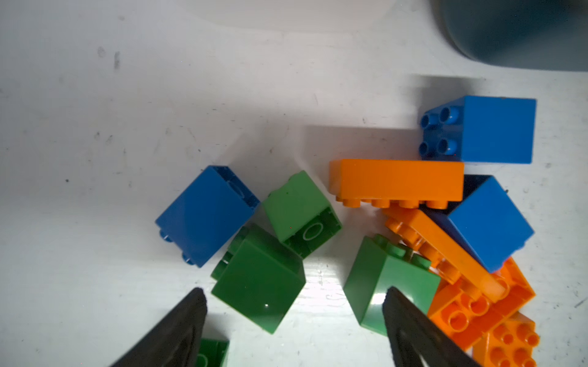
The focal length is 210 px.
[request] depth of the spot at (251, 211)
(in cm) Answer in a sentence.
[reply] The distance from the camera to the spot at (251, 211) is 10.4cm.
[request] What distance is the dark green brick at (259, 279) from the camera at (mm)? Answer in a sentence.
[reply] Measured from the camera, the dark green brick at (259, 279) is 105mm away.
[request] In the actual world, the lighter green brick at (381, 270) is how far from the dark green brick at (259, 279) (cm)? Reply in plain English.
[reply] Straight-line distance, the lighter green brick at (381, 270) to the dark green brick at (259, 279): 6.3cm.
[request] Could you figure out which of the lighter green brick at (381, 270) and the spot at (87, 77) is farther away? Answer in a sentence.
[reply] As for the lighter green brick at (381, 270) and the spot at (87, 77), the farther away is the spot at (87, 77).
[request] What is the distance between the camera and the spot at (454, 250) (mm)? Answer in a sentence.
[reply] In camera coordinates, the spot at (454, 250) has a depth of 107mm.
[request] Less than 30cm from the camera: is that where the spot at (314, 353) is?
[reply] Yes.
